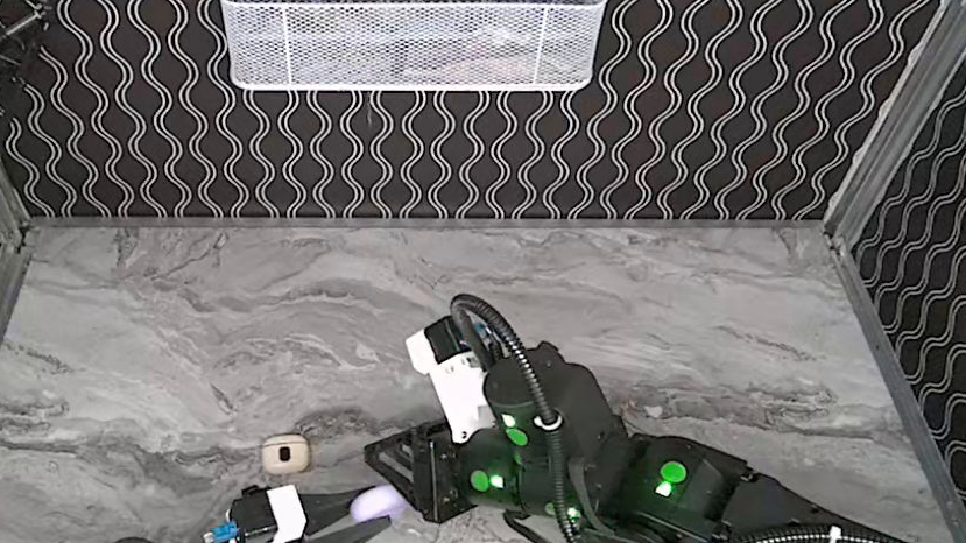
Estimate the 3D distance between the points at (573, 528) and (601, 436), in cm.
6.2
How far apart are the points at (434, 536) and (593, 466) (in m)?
0.43
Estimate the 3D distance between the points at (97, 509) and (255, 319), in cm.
30.4
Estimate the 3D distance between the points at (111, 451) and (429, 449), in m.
0.52
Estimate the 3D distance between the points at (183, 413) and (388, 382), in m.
0.25
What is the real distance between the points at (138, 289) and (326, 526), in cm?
55.6
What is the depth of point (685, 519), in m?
0.51
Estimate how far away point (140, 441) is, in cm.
101.3
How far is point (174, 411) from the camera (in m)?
1.03
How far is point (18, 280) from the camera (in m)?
1.18
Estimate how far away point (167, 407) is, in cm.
104.7
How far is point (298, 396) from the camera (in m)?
1.05
